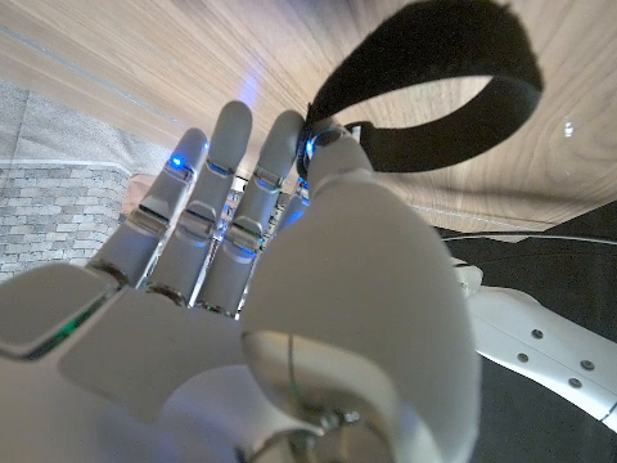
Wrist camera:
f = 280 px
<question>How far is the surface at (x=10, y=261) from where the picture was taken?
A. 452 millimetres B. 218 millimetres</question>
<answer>A. 452 millimetres</answer>
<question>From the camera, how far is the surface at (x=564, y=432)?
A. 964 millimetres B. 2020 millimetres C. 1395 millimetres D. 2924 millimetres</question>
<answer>C. 1395 millimetres</answer>
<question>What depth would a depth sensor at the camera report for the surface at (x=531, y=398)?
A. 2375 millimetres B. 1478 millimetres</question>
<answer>B. 1478 millimetres</answer>
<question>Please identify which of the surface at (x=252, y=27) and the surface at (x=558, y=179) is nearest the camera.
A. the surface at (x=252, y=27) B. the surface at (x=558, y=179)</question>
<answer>A. the surface at (x=252, y=27)</answer>
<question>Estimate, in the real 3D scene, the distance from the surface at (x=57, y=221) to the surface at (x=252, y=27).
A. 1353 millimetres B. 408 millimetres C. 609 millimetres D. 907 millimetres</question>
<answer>C. 609 millimetres</answer>
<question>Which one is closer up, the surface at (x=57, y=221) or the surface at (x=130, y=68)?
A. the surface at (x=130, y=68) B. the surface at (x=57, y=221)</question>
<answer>A. the surface at (x=130, y=68)</answer>
